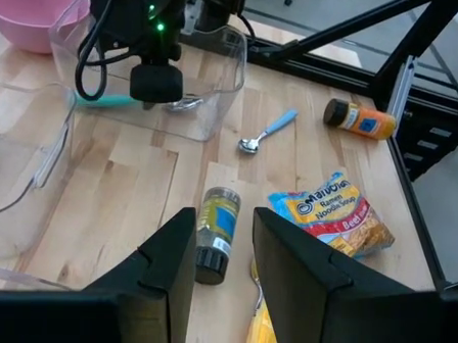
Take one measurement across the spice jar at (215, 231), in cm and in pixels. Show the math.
True size ≈ 11.0 cm
Edges: (205, 283), (224, 187)
Apparent size = √((224 − 205)² + (283 − 187)²) = 98 px
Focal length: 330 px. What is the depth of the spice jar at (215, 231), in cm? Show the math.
Depth = focal length × true size / apparent size = 330 × 11.0 / 98 = 37.0 cm
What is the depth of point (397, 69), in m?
0.63
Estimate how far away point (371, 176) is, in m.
0.53
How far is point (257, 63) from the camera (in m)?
0.66
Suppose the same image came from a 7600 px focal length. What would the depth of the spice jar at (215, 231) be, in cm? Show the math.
Depth = focal length × true size / apparent size = 7600 × 11.0 / 98 = 853.1 cm
